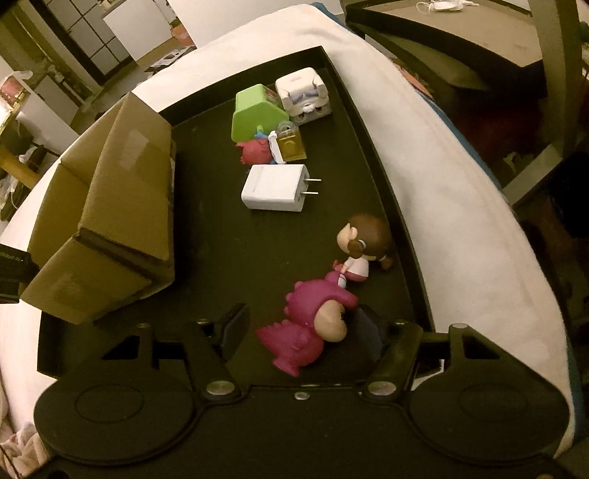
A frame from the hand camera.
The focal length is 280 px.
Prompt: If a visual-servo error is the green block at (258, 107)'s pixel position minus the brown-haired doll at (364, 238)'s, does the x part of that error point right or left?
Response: Left.

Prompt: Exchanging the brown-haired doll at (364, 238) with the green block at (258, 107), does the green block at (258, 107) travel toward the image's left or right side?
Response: Right.

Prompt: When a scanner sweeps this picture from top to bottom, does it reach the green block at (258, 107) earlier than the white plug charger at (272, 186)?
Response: Yes.

